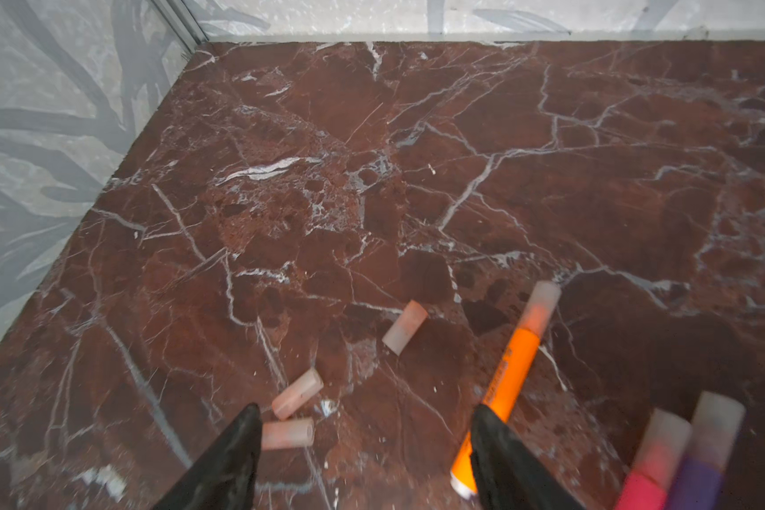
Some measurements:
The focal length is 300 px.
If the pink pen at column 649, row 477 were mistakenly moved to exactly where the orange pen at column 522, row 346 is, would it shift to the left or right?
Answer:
left
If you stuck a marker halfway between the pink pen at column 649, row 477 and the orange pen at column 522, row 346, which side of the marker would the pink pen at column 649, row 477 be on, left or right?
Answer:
right
